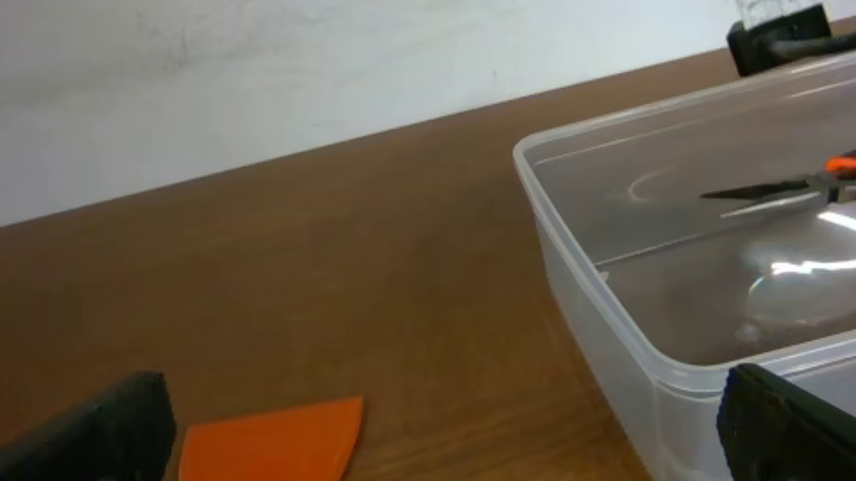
In the end effector frame, the vertical misalignment between the approach axis and the orange scraper is 17.1cm down.
Projected onto the approach axis, the distance from the fingertips to the pliers comes to 21.4cm.
Projected onto the approach axis, the distance from the fingertips to the orange scraper comes to 13.4cm.
The left/right displacement of the orange scraper relative to the tool tip is 8.1cm left.
The pliers is positioned to the gripper's right.
